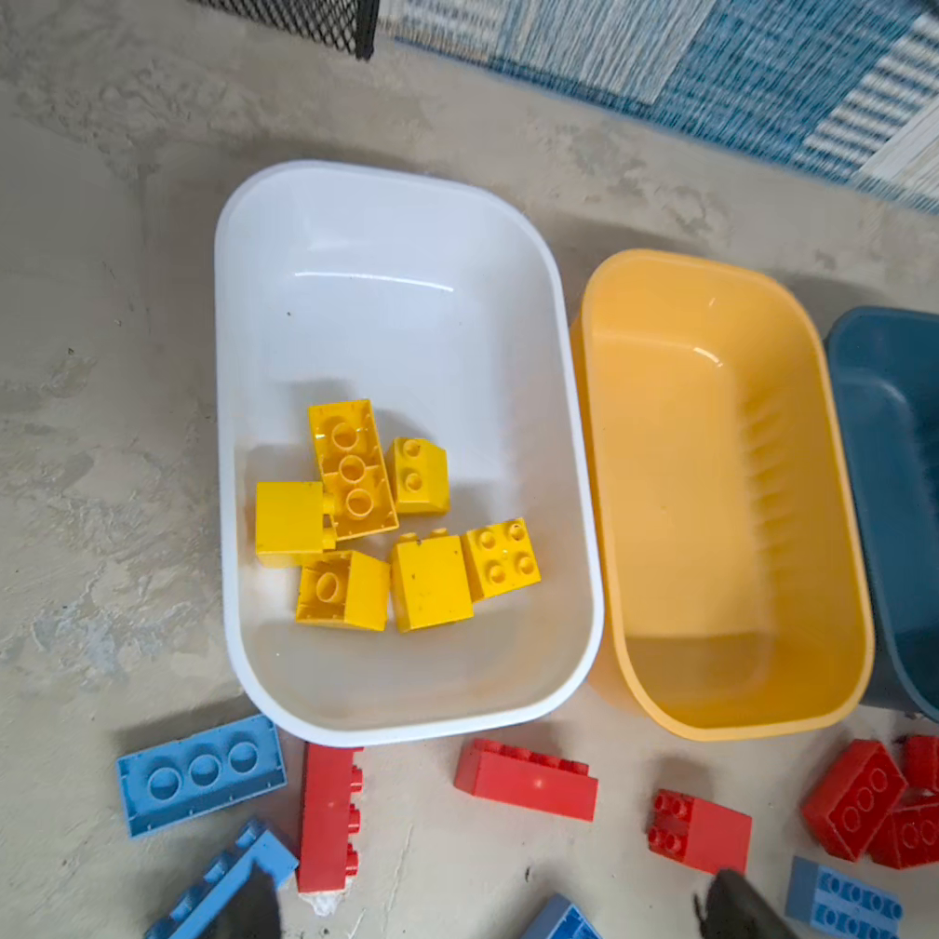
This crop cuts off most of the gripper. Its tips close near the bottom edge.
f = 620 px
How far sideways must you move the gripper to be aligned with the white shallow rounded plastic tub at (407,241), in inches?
2.0 to the left
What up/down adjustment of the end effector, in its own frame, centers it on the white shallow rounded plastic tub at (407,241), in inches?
2.8 up
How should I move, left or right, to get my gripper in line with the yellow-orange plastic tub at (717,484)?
right
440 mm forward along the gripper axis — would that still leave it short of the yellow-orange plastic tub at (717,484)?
No.
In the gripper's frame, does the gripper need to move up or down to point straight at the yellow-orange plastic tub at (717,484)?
down
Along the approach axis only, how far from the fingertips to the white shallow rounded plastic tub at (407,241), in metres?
0.309
